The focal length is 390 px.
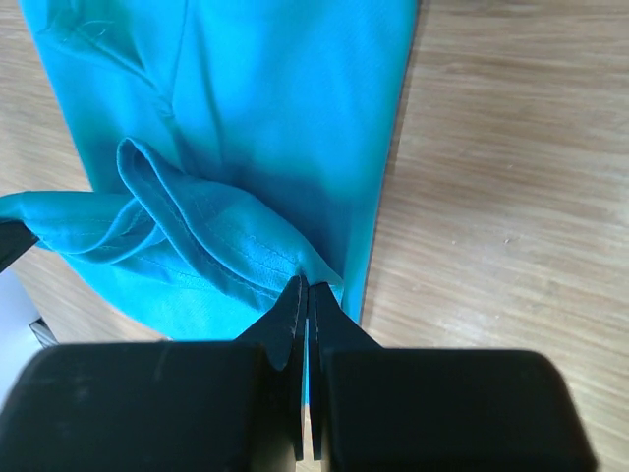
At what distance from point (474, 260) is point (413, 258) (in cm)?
2.6

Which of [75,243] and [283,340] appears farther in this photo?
[75,243]

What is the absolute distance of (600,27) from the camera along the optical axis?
0.327 ft

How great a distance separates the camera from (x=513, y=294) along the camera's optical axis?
0.154 metres

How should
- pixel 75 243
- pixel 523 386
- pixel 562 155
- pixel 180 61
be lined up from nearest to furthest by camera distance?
pixel 523 386
pixel 562 155
pixel 180 61
pixel 75 243

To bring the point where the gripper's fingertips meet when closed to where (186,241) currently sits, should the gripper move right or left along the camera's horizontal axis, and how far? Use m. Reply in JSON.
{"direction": "left", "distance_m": 0.053}

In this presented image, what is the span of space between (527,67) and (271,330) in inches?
4.11

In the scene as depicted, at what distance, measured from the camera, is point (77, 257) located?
200 mm

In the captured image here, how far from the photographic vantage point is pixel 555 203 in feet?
0.419

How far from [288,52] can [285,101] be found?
1.8 cm

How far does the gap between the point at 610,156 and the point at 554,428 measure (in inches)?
4.50

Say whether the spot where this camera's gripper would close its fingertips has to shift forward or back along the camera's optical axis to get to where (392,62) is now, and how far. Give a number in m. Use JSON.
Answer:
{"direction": "back", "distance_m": 0.023}

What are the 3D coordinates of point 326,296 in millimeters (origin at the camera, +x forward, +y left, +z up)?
(113, -3, -18)

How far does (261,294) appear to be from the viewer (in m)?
0.169

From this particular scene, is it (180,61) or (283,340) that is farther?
(180,61)

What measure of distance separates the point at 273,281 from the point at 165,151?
0.097 metres

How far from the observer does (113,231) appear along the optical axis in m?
0.184

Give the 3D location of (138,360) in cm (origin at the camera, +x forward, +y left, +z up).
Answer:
(3.4, 1.6, -1.1)

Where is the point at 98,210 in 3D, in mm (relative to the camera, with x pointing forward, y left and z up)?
(194, 110, 13)

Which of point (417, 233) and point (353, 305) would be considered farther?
point (353, 305)

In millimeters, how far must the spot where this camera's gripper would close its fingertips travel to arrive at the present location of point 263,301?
31

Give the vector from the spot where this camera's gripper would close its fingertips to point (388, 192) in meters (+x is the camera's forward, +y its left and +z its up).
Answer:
(0.010, -0.033, 0.036)

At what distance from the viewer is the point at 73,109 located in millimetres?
226

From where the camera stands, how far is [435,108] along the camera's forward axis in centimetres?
13.2

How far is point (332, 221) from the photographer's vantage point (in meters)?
0.170

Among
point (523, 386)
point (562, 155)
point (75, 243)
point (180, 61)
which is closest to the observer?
point (523, 386)

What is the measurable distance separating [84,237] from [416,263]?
16.4 centimetres
